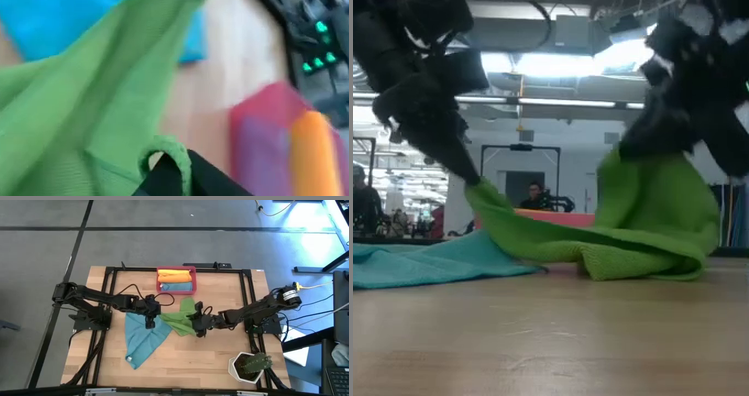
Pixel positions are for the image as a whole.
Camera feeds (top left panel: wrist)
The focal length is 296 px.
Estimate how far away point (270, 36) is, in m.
0.528
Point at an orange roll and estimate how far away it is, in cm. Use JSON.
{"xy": [317, 169], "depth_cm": 31.5}
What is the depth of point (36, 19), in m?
0.208
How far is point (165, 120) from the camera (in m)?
0.270
